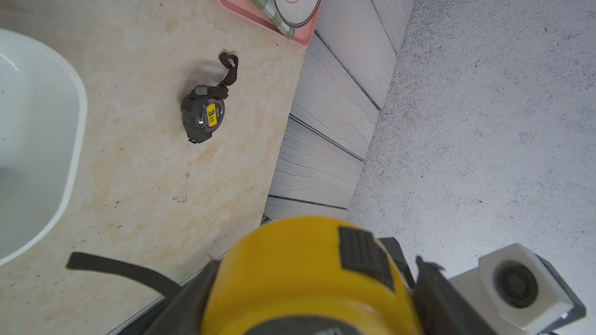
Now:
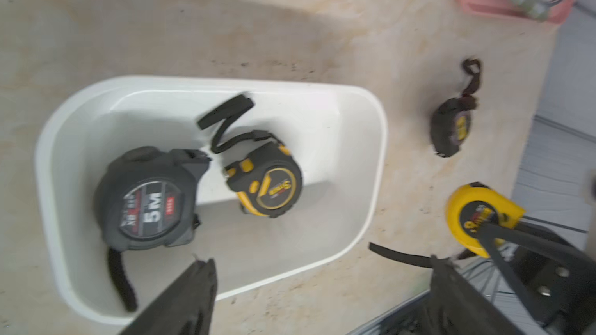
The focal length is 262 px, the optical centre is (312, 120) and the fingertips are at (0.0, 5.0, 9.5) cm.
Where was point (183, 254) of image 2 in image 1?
out of view
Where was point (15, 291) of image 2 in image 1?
out of view
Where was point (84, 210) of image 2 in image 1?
out of view
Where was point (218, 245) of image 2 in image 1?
out of view
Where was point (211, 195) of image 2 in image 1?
out of view
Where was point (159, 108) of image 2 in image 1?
out of view
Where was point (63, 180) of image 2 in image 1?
out of view
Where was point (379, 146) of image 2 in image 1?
[76, 125]
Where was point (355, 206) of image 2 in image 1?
[43, 202]
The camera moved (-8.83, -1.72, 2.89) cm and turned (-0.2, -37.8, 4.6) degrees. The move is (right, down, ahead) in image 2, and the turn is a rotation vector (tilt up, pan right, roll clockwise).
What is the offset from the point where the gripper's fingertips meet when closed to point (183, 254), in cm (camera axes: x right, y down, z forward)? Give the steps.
In image 1: out of view, so can't triangulate
Estimated depth ≈ 23.1 cm
Right of the camera ≈ -11.4 cm
Down from the camera ≈ 11.1 cm
Offset = (right, down, depth) - fingertips = (-11.4, 11.1, 23.1) - (0.0, 5.0, 9.5) = (-11.4, 6.1, 13.6) cm
Would the fingertips close on that exact spot? no
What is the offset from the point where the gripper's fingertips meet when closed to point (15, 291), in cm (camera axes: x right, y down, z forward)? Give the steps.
In image 1: out of view, so can't triangulate
Estimated depth ≈ 19.8 cm
Right of the camera ≈ -22.6 cm
Down from the camera ≈ 12.0 cm
Offset = (right, down, depth) - fingertips = (-22.6, 12.0, 19.8) - (0.0, 5.0, 9.5) = (-22.6, 7.0, 10.3) cm
Would the fingertips close on that exact spot? no
